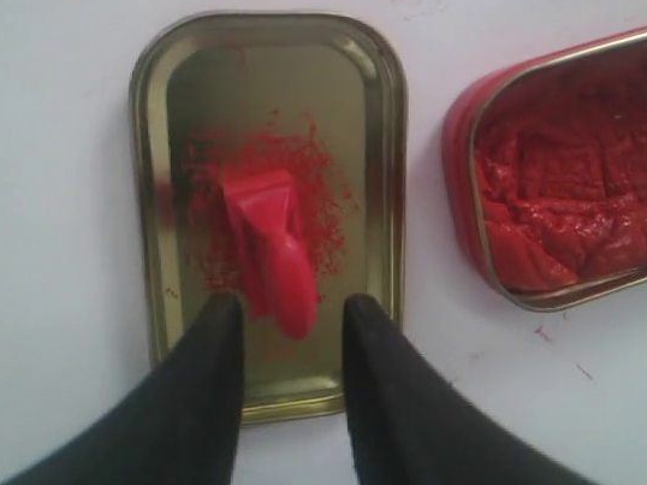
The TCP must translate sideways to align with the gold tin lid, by 34 millimetres right.
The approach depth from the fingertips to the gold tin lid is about 98 millimetres.
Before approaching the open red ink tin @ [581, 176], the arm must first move 107 millimetres right and 6 millimetres up.
